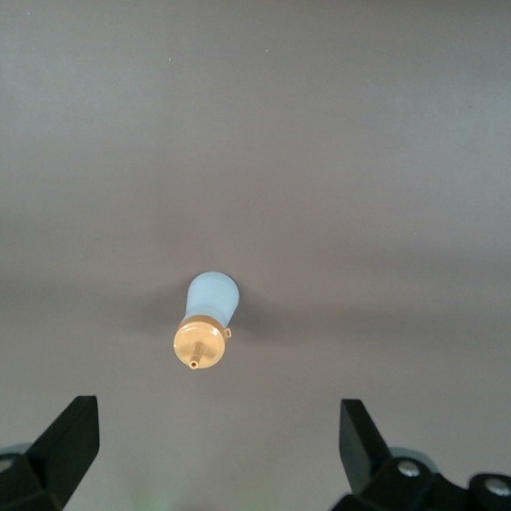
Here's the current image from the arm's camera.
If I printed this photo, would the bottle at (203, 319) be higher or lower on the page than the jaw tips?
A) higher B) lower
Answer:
A
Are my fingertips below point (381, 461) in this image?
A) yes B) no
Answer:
B
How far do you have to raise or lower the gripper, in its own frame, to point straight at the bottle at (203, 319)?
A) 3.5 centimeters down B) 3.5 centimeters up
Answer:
A
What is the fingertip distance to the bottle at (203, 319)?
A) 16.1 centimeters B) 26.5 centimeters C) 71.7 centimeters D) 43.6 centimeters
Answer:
B
